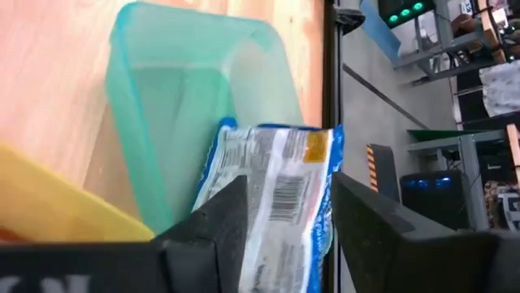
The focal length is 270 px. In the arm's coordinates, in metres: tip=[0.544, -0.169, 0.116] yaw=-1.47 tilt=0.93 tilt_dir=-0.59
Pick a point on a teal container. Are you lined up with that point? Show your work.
Teal container: at (175, 122)
Where the gripper would land if it went straight down: (170, 209)
Offset right in the image ≈ -0.004 m
Offset up in the image ≈ 0.067 m
Image right, in the arm's axes = (cos(yaw), sin(yaw)) = (cos(-1.47), sin(-1.47)) = (0.101, -0.995)
Image up, in the arm's axes = (-sin(yaw), cos(yaw)) = (0.995, 0.101)
Move = offset right × image right + offset up × image up = -0.004 × (0.101, -0.995) + 0.067 × (0.995, 0.101) = (0.066, 0.011) m
New position = tip + move = (0.544, -0.169) + (0.066, 0.011) = (0.610, -0.158) m
Distance to move = √(0.066² + 0.011²) = 0.067 m
Lined up (within 0.02 m)? 0.067 ≥ 0.02, so no
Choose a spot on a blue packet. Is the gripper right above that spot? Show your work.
Blue packet: at (280, 195)
Where the gripper would land if it went straight down: (170, 209)
Offset right in the image ≈ 0.041 m
Offset up in the image ≈ 0.007 m
Image right, in the arm's axes = (cos(yaw), sin(yaw)) = (cos(-1.47), sin(-1.47)) = (0.101, -0.995)
Image up, in the arm's axes = (-sin(yaw), cos(yaw)) = (0.995, 0.101)
Move = offset right × image right + offset up × image up = 0.041 × (0.101, -0.995) + 0.007 × (0.995, 0.101) = (0.011, -0.040) m
New position = tip + move = (0.544, -0.169) + (0.011, -0.040) = (0.555, -0.209) m
Distance to move = √(0.011² + (-0.040)²) = 0.041 m
Lined up (within 0.02 m)? 0.041 ≥ 0.02, so no
